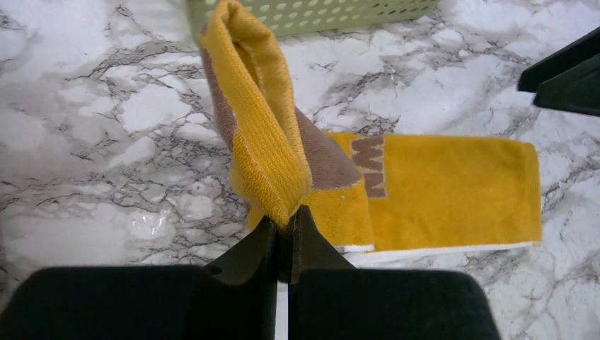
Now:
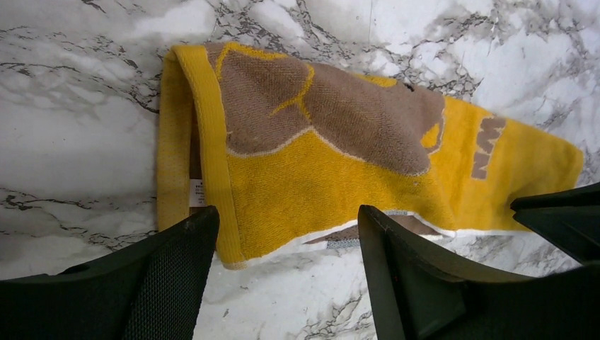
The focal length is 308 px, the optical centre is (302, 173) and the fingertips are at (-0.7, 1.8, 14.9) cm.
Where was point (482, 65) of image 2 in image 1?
[394, 106]
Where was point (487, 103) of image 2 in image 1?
[415, 132]
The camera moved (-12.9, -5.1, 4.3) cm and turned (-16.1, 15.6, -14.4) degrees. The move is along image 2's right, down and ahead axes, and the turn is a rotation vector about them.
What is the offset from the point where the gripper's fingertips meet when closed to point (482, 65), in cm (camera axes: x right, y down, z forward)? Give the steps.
Same point in image 1: (394, 106)
Lens distortion: small
Without the rotation = (394, 106) rotated by (16.1, -15.6, 14.4) degrees = (338, 30)
Parallax in x = 338 - 482 = -144 px
Pixels from centre = 338 - 302 = 36 px
Depth = (focal length · move right - pixels from centre · move ahead) / parallax = (308 · (-12.9) - 36 · 4.3) / (-144) = (-3973.2 - 154.8) / (-144) = -4128 / (-144) = 28.7 cm
Right of the camera ≈ 17.0 cm
Down from the camera ≈ -10.2 cm
From the fingertips = (right, down, depth) - fingertips = (17.0, -10.2, 28.7) - (-0.7, 1.8, 14.9) = (17.7, -12.0, 13.8) cm
If I closed now, would that point be between the fingertips? no
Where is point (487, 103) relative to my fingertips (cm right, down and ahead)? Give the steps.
Same point in image 1: (415, 132)
Lens distortion: small
Without the rotation = (415, 132) rotated by (16.1, -15.6, 14.4) degrees = (349, 64)
Parallax in x = 349 - 487 = -138 px
Pixels from centre = 349 - 302 = 47 px
Depth = (focal length · move right - pixels from centre · move ahead) / parallax = (308 · (-12.9) - 47 · 4.3) / (-138) = (-3973.2 - 202.1) / (-138) = -4175.3 / (-138) = 30.3 cm
Right of the camera ≈ 18.4 cm
Down from the camera ≈ -7.0 cm
From the fingertips = (right, down, depth) - fingertips = (18.4, -7.0, 30.3) - (-0.7, 1.8, 14.9) = (19.1, -8.8, 15.4) cm
If I closed now, would that point be between the fingertips? no
